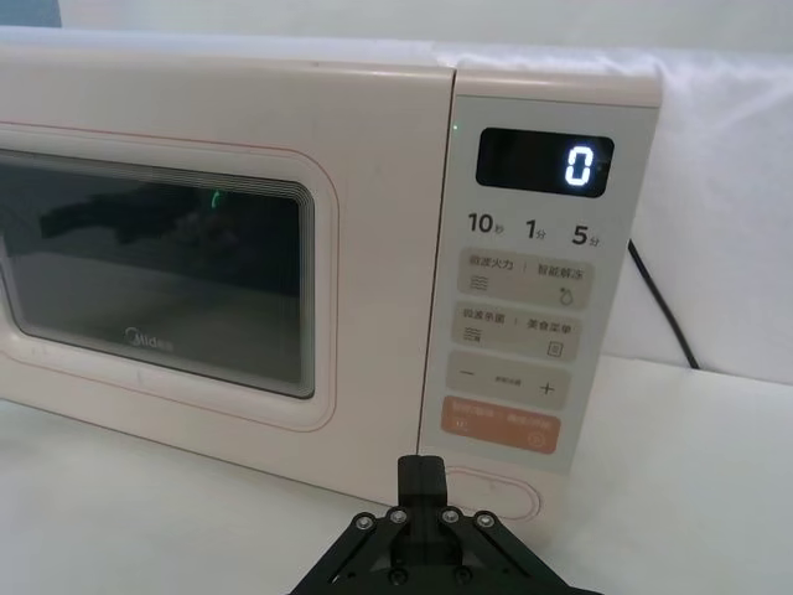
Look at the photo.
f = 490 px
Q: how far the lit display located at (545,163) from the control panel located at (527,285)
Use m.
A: It's about 0.054 metres.
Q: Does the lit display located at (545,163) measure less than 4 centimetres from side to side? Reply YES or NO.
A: YES.
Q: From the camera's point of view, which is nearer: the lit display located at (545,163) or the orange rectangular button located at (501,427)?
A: Closer: the lit display
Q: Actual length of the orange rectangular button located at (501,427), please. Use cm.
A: I'd guess 5.9 centimetres.
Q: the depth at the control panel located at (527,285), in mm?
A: It's about 219 millimetres away.
